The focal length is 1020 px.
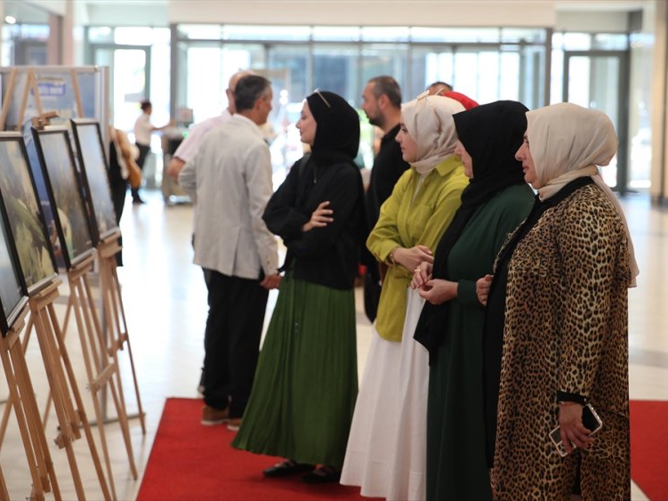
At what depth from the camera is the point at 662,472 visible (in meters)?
4.75

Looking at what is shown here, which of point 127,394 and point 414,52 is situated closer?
point 127,394

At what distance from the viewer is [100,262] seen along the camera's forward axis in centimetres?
466

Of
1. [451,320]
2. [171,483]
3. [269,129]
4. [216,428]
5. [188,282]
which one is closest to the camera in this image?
[451,320]

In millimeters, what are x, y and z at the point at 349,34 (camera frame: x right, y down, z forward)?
(316, -4534, 21501)

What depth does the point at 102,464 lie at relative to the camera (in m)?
4.61

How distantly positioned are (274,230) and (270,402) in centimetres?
73

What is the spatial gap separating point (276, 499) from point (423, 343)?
3.86 feet

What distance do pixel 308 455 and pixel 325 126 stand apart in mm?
1377

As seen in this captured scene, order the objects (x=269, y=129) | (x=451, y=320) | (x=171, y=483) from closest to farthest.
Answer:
(x=451, y=320) → (x=171, y=483) → (x=269, y=129)

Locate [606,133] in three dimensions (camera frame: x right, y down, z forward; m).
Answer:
(0.71, -0.31, 2.70)

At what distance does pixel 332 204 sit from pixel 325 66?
1780cm

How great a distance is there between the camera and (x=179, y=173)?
546 centimetres

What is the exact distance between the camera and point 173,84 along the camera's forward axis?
2105 centimetres

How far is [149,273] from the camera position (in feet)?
34.6

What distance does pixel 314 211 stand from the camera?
14.1ft

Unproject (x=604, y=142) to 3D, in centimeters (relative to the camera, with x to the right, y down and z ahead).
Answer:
(70, -28, 270)

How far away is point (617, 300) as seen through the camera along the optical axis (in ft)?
8.62

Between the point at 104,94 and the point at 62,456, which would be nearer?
the point at 62,456

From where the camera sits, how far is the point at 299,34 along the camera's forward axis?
70.2ft

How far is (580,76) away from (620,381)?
73.2ft

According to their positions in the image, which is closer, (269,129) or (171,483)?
(171,483)

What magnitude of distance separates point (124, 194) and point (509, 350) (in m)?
4.82
